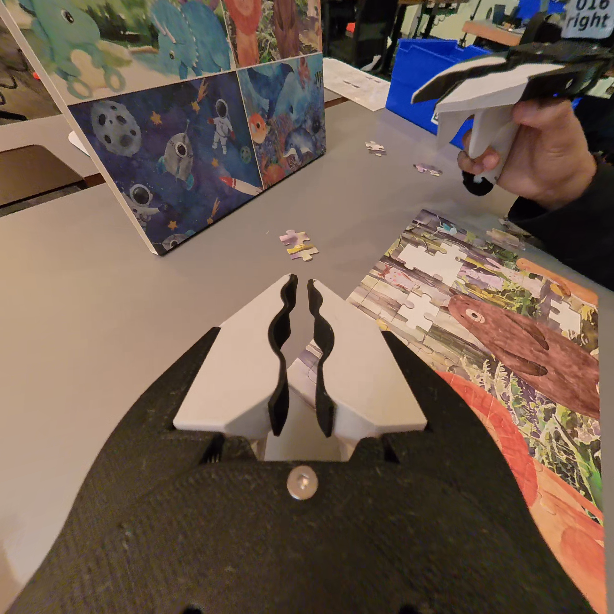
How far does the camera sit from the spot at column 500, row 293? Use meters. 0.271
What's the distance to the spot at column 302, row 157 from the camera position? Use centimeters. 35.5
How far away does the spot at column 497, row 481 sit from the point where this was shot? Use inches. 2.1
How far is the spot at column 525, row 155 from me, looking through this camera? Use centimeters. 26.6
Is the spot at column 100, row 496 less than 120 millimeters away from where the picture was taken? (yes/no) yes
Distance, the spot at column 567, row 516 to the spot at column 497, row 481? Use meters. 0.189
